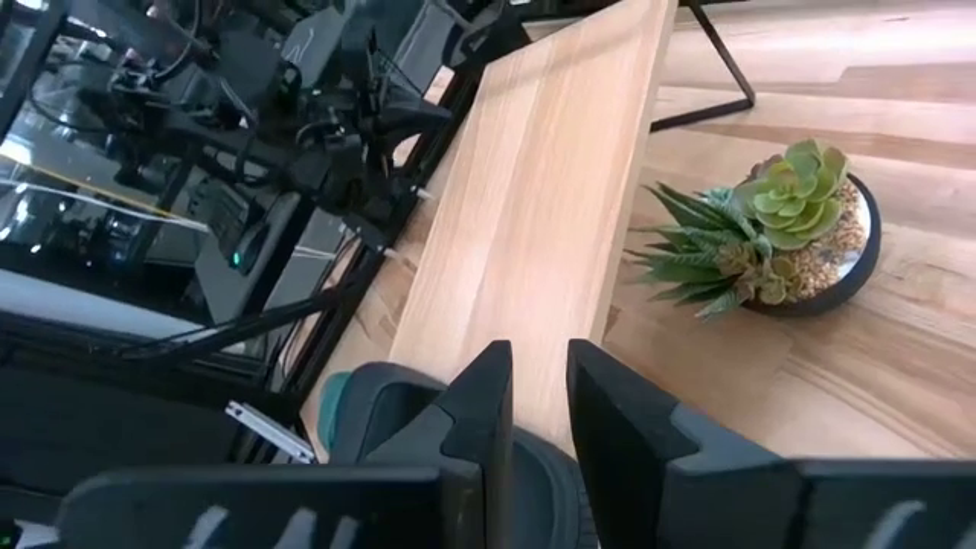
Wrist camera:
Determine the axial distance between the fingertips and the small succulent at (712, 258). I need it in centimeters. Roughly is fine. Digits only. 19
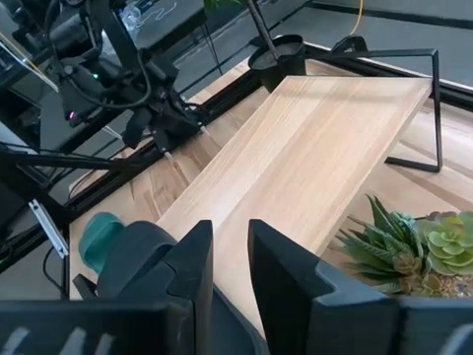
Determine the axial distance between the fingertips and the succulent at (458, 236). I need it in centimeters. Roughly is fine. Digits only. 16
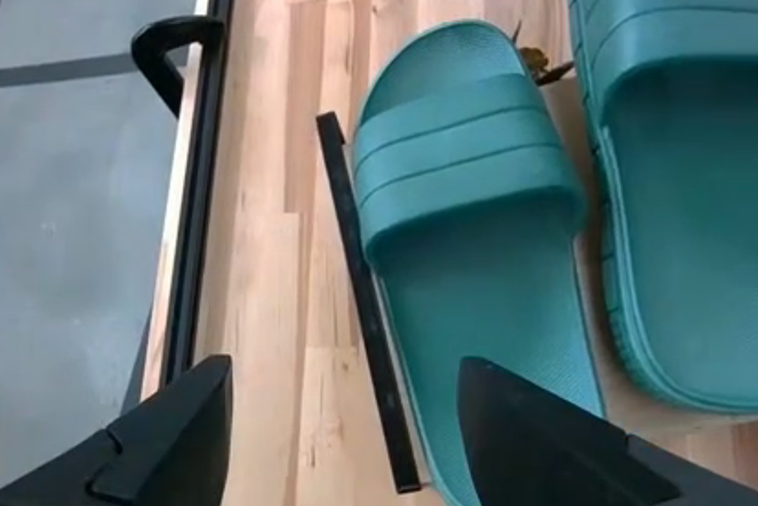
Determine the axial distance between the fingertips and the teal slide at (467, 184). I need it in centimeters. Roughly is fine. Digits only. 17
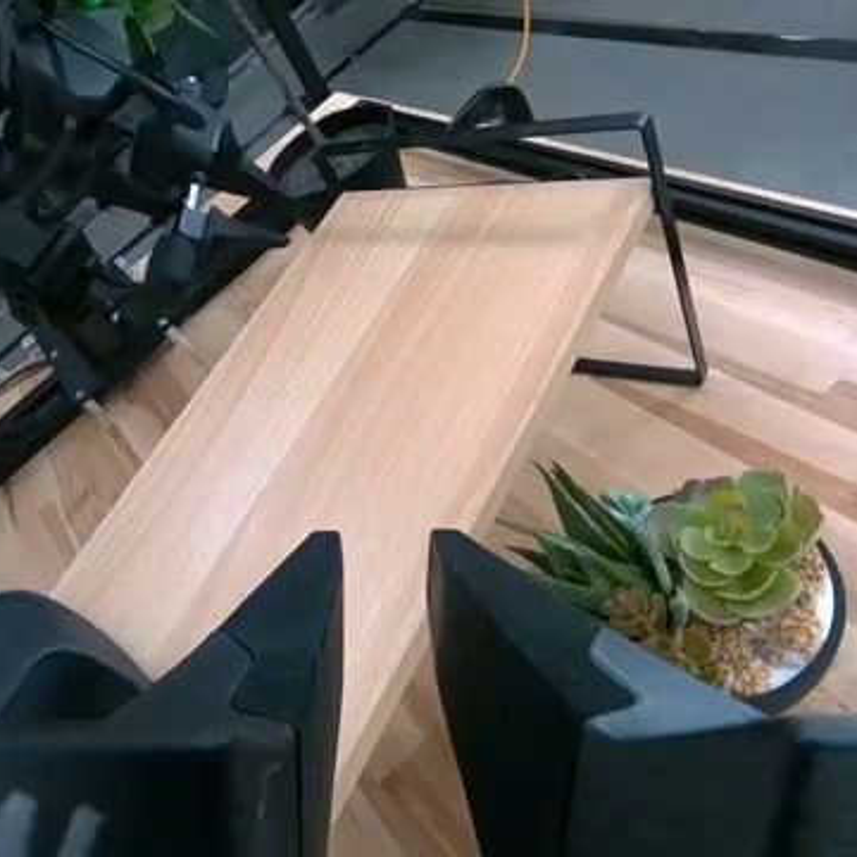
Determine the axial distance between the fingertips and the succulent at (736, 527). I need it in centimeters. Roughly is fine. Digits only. 19
